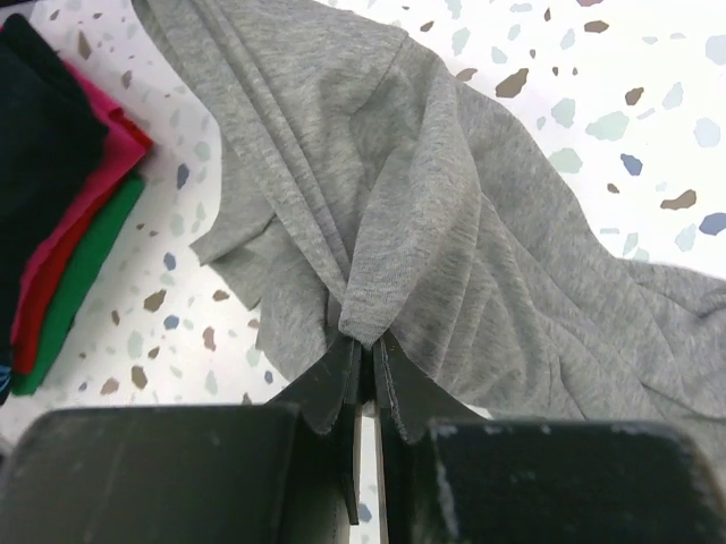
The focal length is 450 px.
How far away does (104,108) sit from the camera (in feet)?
1.18

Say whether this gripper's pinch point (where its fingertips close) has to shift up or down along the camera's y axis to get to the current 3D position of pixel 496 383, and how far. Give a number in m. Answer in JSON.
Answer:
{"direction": "down", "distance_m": 0.034}

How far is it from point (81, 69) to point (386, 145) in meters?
0.40

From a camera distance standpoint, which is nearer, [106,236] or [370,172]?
[370,172]

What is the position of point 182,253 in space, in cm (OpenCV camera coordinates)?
(-15.9, -2.2, 37.2)

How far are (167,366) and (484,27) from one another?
1.167 feet

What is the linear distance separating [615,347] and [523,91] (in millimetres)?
173

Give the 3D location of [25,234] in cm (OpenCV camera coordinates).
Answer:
(-25.1, -3.3, 31.9)

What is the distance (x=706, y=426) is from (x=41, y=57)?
0.54m

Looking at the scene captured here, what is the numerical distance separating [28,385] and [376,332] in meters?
0.42

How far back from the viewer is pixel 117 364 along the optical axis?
38.7cm

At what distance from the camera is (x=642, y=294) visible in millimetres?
256

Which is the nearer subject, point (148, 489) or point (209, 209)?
point (148, 489)

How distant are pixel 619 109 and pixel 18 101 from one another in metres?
0.38

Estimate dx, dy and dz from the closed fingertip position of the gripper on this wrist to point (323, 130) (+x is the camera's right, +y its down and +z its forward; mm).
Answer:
(-17, -75, 23)

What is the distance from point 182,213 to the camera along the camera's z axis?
37.4 centimetres

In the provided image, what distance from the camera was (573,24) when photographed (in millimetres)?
285

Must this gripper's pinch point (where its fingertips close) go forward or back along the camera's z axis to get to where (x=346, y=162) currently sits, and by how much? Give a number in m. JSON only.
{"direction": "forward", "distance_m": 0.031}

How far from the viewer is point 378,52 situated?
0.557 feet

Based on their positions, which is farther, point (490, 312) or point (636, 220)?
point (636, 220)

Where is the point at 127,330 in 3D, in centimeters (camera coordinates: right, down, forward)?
(-21.3, 4.5, 38.6)

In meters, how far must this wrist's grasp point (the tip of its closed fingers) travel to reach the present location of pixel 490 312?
0.09

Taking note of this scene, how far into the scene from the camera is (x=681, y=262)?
0.26 meters

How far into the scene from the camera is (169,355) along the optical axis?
0.37 metres

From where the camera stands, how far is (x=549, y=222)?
0.27m

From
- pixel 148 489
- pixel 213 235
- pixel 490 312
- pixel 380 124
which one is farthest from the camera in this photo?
pixel 213 235

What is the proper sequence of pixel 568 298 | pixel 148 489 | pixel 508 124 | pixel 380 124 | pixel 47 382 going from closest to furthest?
pixel 148 489 → pixel 380 124 → pixel 568 298 → pixel 508 124 → pixel 47 382
